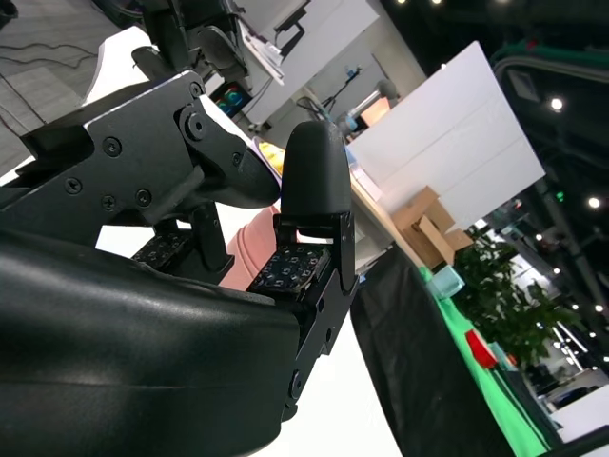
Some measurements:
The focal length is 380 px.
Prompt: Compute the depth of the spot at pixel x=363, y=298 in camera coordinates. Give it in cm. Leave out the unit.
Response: 120.8

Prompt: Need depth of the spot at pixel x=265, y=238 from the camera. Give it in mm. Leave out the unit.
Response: 367

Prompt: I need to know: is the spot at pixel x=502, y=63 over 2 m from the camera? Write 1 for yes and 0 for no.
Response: 1

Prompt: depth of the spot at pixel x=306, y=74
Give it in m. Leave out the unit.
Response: 2.943

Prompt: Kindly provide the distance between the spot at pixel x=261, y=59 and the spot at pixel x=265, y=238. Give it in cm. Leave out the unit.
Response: 184.9

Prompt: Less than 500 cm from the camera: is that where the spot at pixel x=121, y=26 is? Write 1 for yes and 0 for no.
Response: 1

